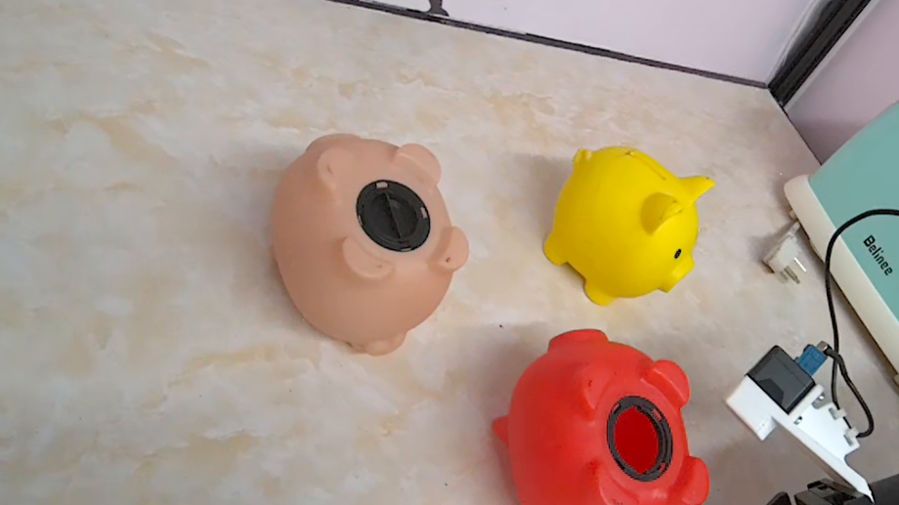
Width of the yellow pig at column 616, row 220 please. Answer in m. Approx. 0.109 m
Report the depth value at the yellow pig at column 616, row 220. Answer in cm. Approx. 48.7 cm
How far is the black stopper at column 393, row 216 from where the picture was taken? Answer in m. Approx. 0.368 m
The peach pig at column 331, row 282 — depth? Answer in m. Approx. 0.357 m
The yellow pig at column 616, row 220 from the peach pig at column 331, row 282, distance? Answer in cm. Approx. 21.8 cm
